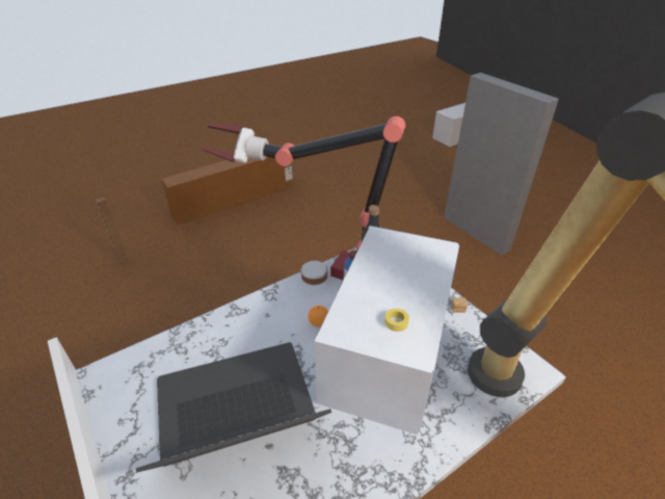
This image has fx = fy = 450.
> Tell me how far into the scene the block at column 339, row 265 sits, measured from the camera. In mm, please.
Around 1415 mm.
> Which of the can at column 314, row 272 and the laptop at column 230, row 403 is at the front, depth-wise?
The laptop.
> Could you check which is nearer to the camera, the spot at column 163, row 293 or the spot at column 275, row 366?
The spot at column 275, row 366.
> Now find how far the laptop at column 230, row 403 is from the block at column 339, row 265. In mm, please.
Around 541 mm.
> what depth is the spot at column 162, row 436 at
In mm, please.
Around 1002 mm.
> Which one is closer up, the spot at column 362, row 260 or the spot at column 473, row 478?
The spot at column 362, row 260.
> If I'm looking through this camera, how far away is the spot at column 215, row 366 (mm)?
Around 1149 mm.
> Please report the distance between the lens and the spot at column 150, row 368. In mm, please.
Around 1159 mm.
